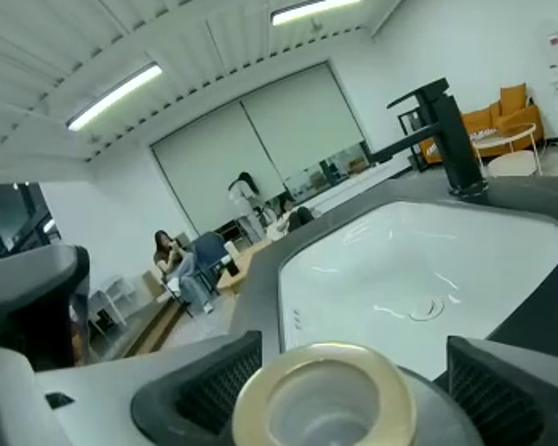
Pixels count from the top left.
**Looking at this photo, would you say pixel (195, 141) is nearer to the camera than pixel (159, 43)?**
No

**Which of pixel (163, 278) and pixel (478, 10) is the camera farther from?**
Pixel (163, 278)

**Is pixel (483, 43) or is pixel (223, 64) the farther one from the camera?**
Pixel (223, 64)

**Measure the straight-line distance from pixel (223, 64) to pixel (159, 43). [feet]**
4.3 feet

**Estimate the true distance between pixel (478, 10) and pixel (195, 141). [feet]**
15.3 feet

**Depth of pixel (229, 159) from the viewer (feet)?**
14.3 feet

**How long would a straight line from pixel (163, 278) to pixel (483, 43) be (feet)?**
17.3 feet

